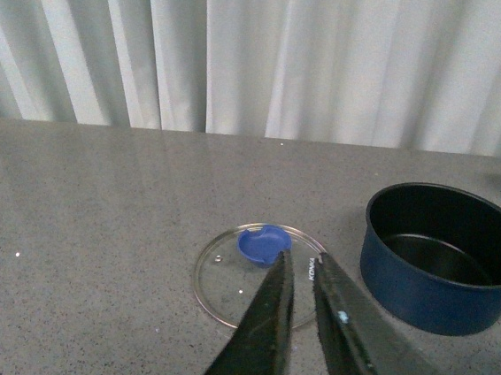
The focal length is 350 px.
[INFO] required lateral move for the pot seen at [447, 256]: Right
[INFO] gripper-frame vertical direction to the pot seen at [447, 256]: Down
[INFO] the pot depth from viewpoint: 455 millimeters
